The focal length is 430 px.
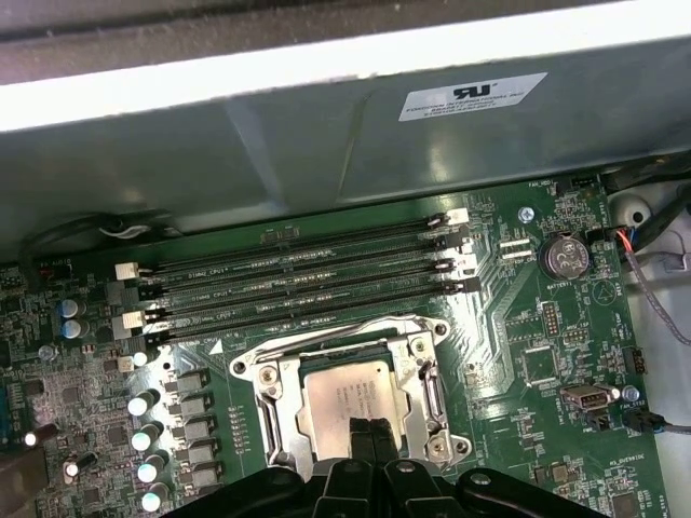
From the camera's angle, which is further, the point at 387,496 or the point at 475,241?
the point at 475,241

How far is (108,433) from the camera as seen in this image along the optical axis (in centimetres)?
18.7

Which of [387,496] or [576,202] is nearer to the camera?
[387,496]

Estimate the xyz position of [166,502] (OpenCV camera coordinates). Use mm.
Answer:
(-80, 106, 188)

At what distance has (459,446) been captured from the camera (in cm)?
19.9

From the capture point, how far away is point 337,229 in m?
0.20

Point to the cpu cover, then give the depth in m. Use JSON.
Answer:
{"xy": [427, 378], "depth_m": 0.193}

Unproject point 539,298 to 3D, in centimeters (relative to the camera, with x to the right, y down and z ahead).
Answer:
(9.4, 1.7, 20.6)

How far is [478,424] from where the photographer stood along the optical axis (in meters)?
0.20

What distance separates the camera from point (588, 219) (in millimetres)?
210

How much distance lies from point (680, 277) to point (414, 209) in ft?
0.51

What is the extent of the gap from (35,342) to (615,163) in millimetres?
283

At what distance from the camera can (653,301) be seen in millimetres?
188

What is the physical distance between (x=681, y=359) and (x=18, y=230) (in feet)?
1.01

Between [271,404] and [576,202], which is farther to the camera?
[576,202]

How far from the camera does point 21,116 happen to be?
4.9 cm

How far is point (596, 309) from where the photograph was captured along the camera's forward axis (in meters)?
0.21

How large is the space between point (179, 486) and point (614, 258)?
233mm
